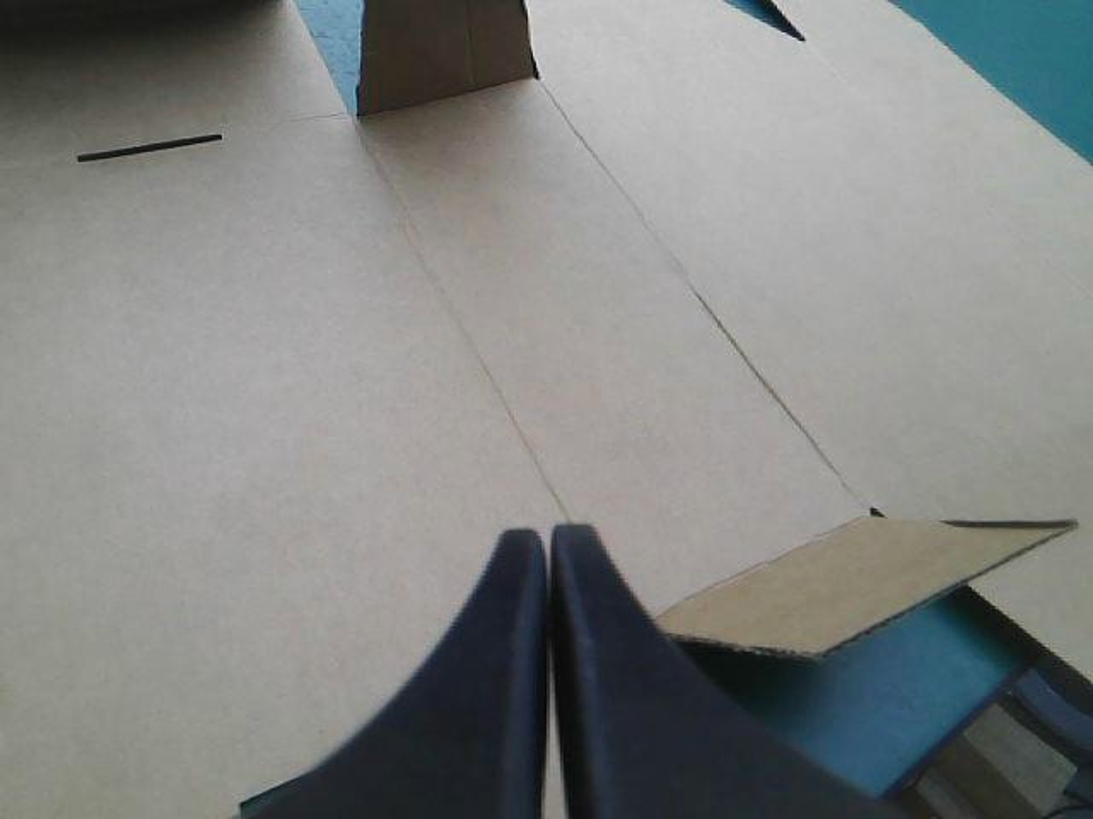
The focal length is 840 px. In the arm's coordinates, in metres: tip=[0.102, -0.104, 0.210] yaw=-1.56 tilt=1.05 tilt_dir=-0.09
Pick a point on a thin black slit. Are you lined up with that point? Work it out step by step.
Thin black slit: at (151, 147)
Where the gripper would land, going straight down: (470, 811)
Offset right in the picture ≈ -0.146 m
Offset up in the picture ≈ 0.260 m
Picture right, in the arm's axes = (cos(yaw), sin(yaw)) = (cos(-1.56), sin(-1.56)) = (0.011, -1.000)
Picture up, in the arm's axes = (-sin(yaw), cos(yaw)) = (1.000, 0.011)
Move = offset right × picture right + offset up × picture up = -0.146 × (0.011, -1.000) + 0.260 × (1.000, 0.011) = (0.258, 0.149) m
Goal = tip + move = (0.102, -0.104) + (0.258, 0.149) = (0.360, 0.045) m
Length of the move = √(0.258² + 0.149²) = 0.298 m
Lined up (within 0.02 m)? 0.298 ≥ 0.02, so no
